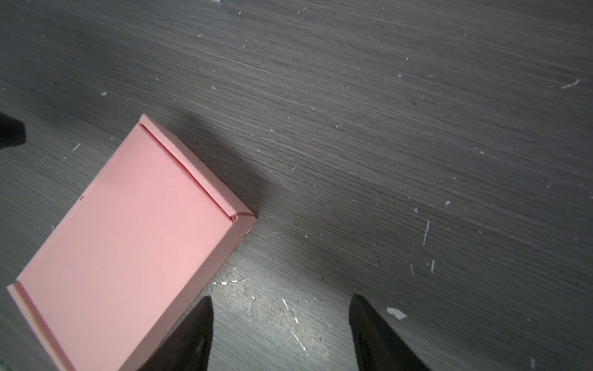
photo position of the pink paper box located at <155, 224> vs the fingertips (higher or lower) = Higher.
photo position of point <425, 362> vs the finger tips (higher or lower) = Lower.
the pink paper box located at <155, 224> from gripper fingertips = 10 centimeters.
